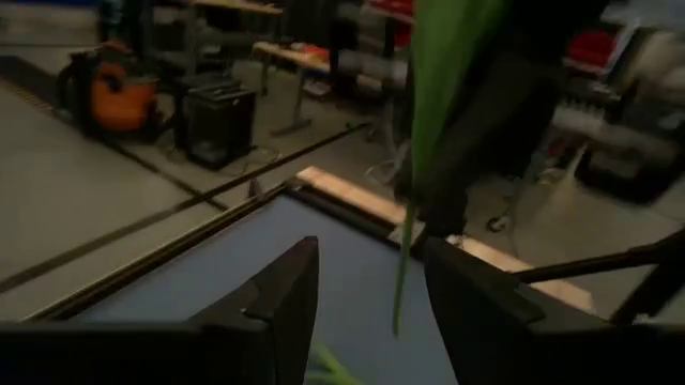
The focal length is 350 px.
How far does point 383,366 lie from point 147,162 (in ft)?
8.17

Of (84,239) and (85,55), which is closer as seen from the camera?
(84,239)

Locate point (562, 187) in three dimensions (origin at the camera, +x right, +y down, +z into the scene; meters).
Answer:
(2.425, -0.090, 3.830)

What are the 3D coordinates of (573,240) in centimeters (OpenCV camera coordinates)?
(186.2, 36.2, 280.1)

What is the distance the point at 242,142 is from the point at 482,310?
2.83 metres

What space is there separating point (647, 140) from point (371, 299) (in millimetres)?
518

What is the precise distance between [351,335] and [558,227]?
9.942ft

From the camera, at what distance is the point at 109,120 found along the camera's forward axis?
2.51m

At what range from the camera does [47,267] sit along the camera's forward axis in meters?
1.52

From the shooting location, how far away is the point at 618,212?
3.56 m

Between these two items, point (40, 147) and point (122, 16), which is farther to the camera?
point (122, 16)

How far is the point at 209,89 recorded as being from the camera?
244.4cm

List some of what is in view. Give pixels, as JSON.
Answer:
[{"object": "green leaf", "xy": [444, 64]}]

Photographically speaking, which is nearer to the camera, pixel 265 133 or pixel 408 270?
pixel 408 270

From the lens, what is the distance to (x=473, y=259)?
8.8 cm

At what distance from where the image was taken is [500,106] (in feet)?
0.48

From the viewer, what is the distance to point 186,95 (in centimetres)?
243.3

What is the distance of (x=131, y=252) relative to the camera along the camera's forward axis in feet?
5.58
